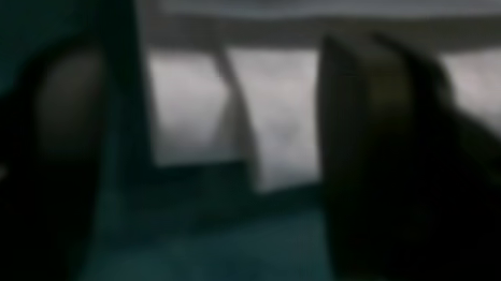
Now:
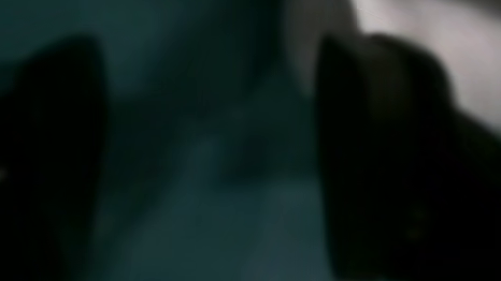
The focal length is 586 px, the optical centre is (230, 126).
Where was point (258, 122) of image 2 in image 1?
[150, 189]
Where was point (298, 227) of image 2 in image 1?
[207, 278]
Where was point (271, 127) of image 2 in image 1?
[163, 191]
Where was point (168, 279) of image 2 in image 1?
out of view
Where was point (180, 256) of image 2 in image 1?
out of view
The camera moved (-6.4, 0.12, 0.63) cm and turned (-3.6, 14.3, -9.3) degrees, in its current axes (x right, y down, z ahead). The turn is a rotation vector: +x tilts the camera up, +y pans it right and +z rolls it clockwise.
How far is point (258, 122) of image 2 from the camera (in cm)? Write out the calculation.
Match in image 1: (150, 189)
Lens distortion: small
Without the rotation = (150, 189) rotated by (3.6, -14.3, 9.3) degrees = (-13, 128)
Parallax in x = -13 - 258 = -271 px
Pixels from centre = -13 - 230 = -243 px
Depth = (focal length * move right - pixels from centre * move ahead) / parallax = (586 * (-6.4) - (-243) * 0.63) / (-271) = (-3750.4 - (-153.09)) / (-271) = -3597.31 / (-271) = 13.3 cm
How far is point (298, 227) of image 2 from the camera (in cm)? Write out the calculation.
Match in image 1: (207, 278)
Lens distortion: small
Without the rotation = (207, 278) rotated by (3.6, -14.3, 9.3) degrees = (35, 227)
Parallax in x = 35 - 298 = -263 px
Pixels from centre = 35 - 230 = -195 px
Depth = (focal length * move right - pixels from centre * move ahead) / parallax = (586 * (-6.4) - (-195) * 0.63) / (-263) = (-3750.4 - (-122.85)) / (-263) = -3627.55 / (-263) = 13.8 cm
